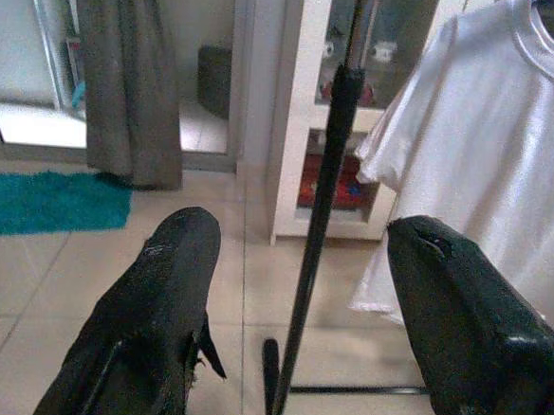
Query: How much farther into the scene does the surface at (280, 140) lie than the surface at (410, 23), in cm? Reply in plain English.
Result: 20.7 centimeters behind.
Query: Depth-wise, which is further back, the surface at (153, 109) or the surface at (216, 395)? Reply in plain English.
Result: I think the surface at (153, 109).
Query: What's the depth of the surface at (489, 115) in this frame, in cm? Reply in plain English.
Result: It's roughly 45.7 centimeters from the lens.
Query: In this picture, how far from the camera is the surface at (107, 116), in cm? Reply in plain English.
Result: That's 106.3 centimeters.
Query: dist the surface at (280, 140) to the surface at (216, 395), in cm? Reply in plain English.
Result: Somewhere around 65.1 centimeters.
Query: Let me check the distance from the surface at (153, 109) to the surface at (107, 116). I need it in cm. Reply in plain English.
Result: I get 12.5 centimeters.
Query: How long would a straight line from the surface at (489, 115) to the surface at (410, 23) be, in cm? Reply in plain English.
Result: Straight line: 51.3 centimeters.
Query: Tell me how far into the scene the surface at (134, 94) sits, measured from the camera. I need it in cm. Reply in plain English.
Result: 105.1 centimeters, roughly.
